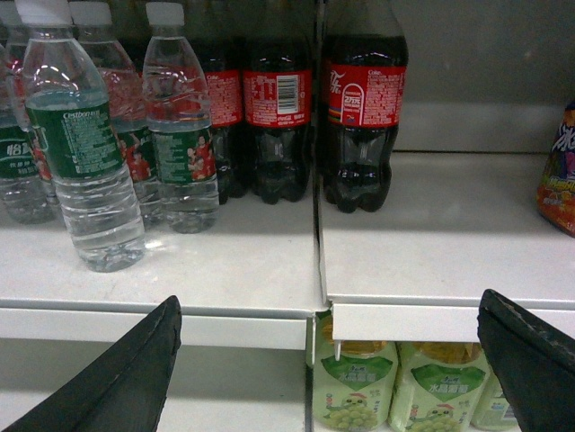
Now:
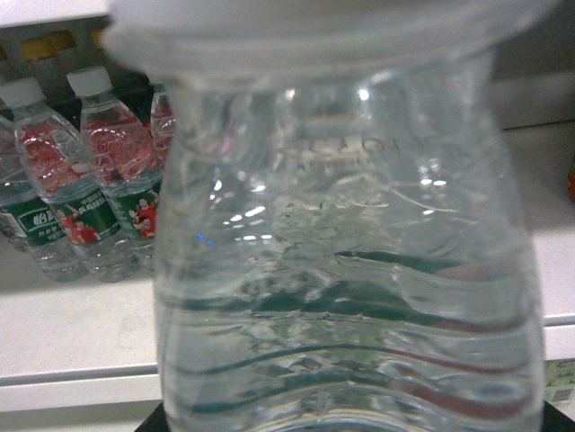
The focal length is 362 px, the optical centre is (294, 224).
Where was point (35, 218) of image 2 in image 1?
[9, 147]
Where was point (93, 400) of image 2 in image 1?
[30, 334]
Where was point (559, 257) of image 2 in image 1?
[521, 256]
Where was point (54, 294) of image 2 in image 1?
[13, 233]
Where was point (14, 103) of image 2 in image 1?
[8, 21]
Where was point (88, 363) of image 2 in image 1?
[32, 294]
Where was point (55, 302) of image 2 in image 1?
[12, 240]
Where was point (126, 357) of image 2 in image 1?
[73, 293]
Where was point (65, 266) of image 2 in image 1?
[30, 206]
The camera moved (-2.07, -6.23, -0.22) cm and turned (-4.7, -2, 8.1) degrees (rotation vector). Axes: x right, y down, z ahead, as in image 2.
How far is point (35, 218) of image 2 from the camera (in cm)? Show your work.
Same point in image 1: (9, 147)
Lens distortion: small
With the camera's turn undone = (9, 147) rotated by (4.7, 2, -8.1) degrees = (15, 158)
Parallax in y = 158 - 218 = -60 px
Pixels from centre = 158 - 224 = -66 px
Depth = (focal length * move down - pixels from centre * move ahead) / parallax = (362 * (-6.23) - (-66) * (-0.22)) / (-60) = (-2255.26 - 14.52) / (-60) = -2269.78 / (-60) = 37.8 cm
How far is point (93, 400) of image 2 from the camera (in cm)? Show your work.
Same point in image 1: (30, 334)
Lens distortion: small
With the camera's turn undone = (30, 334) rotated by (4.7, 2, -8.1) degrees = (70, 333)
Parallax in y = 333 - 400 = -67 px
Pixels from centre = 333 - 224 = 109 px
Depth = (focal length * move down - pixels from centre * move ahead) / parallax = (362 * (-6.23) - 109 * (-0.22)) / (-67) = (-2255.26 - (-23.98)) / (-67) = -2231.28 / (-67) = 33.3 cm
